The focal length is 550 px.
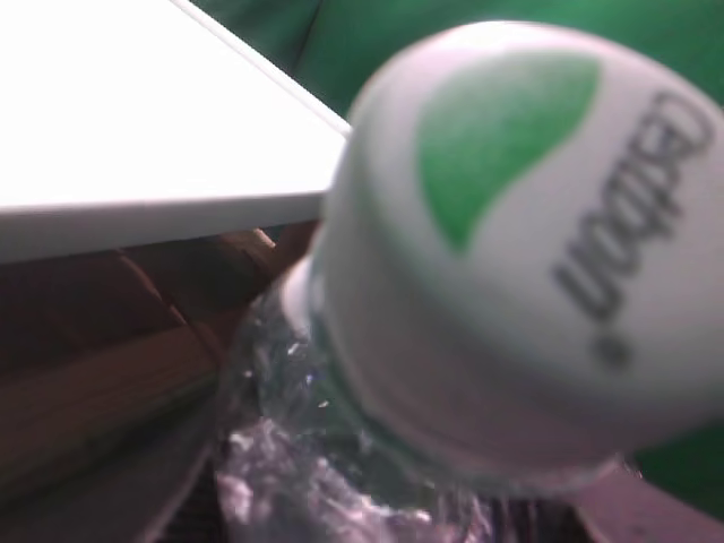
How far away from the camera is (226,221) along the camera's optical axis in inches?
7.62

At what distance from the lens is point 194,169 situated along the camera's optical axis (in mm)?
193

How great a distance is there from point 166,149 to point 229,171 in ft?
0.075

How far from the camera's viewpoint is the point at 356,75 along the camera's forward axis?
49.3 centimetres

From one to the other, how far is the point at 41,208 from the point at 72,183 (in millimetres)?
16

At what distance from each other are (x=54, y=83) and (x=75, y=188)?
6.8 cm

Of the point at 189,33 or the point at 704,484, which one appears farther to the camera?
the point at 704,484

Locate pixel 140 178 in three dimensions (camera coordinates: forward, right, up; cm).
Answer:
(16.7, -6.6, 2.2)

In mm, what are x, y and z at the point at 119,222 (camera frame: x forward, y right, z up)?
(152, -66, 8)

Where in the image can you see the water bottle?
(520, 226)

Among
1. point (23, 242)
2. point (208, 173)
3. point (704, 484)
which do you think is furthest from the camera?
point (704, 484)

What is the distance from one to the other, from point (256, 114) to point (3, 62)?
4.73 inches

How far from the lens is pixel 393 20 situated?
469mm

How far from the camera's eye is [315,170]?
0.854 feet

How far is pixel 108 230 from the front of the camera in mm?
150

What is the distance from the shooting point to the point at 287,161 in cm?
25.1

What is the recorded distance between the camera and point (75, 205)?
0.138 meters

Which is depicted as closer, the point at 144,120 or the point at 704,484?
the point at 144,120
